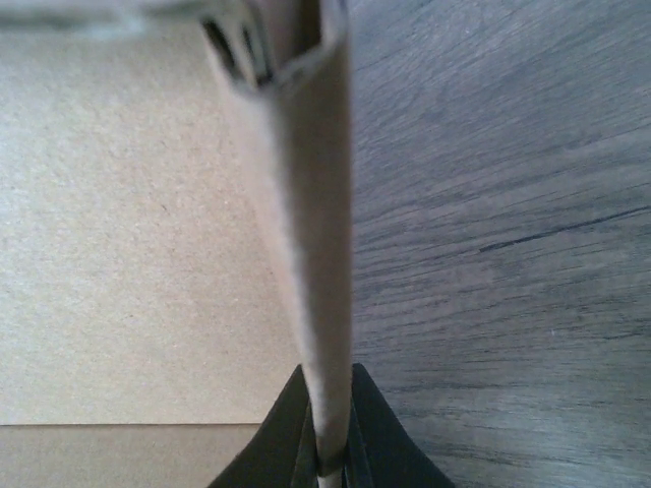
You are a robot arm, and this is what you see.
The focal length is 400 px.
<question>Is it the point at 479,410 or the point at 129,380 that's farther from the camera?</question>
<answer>the point at 479,410</answer>
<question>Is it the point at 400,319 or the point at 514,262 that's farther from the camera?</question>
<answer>the point at 400,319</answer>
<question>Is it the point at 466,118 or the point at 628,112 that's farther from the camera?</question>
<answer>the point at 466,118</answer>
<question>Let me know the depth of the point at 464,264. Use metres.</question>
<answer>0.167m</answer>
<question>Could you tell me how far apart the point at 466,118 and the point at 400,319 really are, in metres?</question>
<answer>0.100m</answer>
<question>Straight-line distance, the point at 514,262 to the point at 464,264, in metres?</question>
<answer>0.020m</answer>
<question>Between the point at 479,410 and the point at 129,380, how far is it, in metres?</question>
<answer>0.123m</answer>
